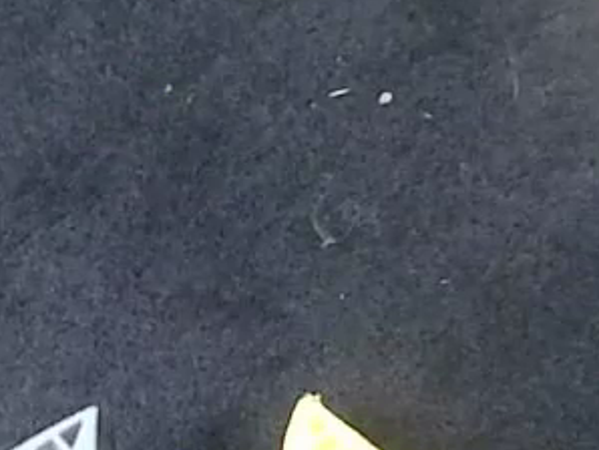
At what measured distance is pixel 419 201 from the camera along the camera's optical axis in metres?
0.14

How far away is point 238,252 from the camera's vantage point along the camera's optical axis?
0.14m

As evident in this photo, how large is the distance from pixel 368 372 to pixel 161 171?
4.5 cm

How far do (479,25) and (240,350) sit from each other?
6.2 centimetres

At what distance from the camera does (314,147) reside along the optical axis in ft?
0.48

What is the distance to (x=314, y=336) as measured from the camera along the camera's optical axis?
0.14m

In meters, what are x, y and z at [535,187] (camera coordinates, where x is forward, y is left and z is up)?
(0.146, -0.035, 0.005)

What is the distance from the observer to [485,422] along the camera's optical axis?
0.456 ft

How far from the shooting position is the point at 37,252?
0.470ft

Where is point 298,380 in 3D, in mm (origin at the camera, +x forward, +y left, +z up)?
(140, 0, -24)

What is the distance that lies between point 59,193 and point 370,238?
0.05 m

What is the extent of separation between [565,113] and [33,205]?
0.274 feet

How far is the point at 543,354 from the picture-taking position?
14.1cm

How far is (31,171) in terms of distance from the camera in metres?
0.15

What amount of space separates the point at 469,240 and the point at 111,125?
5.9cm

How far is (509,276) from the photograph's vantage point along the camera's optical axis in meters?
0.14

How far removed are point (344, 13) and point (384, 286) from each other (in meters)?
0.04

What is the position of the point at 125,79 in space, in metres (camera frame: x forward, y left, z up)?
(0.149, 0.028, 0.024)
